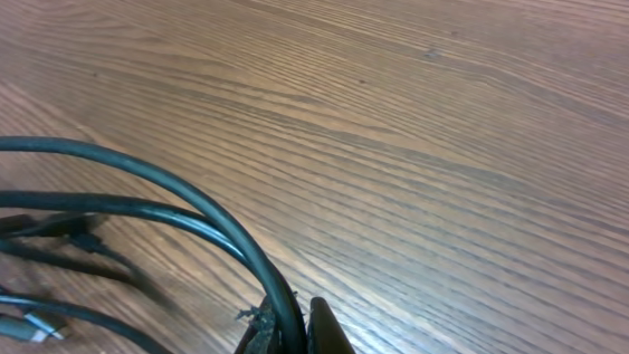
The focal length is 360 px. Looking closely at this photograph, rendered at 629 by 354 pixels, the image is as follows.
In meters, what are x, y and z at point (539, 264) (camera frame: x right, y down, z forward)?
(0.138, 0.054, 0.225)

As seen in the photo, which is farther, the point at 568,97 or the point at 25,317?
the point at 568,97

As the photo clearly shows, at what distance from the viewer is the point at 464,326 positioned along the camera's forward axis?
8.26 inches

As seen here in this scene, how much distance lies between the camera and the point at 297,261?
23.7 cm

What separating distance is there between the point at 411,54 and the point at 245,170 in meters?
0.184

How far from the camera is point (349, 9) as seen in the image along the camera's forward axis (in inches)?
14.65

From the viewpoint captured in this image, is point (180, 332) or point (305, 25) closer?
point (180, 332)

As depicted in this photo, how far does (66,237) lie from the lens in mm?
259

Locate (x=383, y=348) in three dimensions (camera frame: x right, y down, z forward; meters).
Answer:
(0.040, 0.099, 0.207)

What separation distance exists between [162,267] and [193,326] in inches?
1.86

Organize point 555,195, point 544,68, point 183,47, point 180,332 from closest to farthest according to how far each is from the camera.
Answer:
point 180,332 → point 555,195 → point 544,68 → point 183,47

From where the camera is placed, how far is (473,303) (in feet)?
0.709

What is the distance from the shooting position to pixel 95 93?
0.336 m

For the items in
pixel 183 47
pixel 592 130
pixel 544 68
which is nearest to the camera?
pixel 592 130

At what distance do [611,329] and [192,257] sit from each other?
0.254 metres

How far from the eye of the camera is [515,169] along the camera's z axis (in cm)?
26.1

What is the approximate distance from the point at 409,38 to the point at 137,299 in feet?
1.024

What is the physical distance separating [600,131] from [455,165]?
113 millimetres

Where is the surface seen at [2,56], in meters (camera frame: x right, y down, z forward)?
(-0.334, -0.129, 0.378)

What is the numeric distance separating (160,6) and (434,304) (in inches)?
16.06

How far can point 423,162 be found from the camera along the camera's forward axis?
27.0cm

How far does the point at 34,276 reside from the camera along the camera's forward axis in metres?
0.244

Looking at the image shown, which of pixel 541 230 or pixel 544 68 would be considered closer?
pixel 541 230
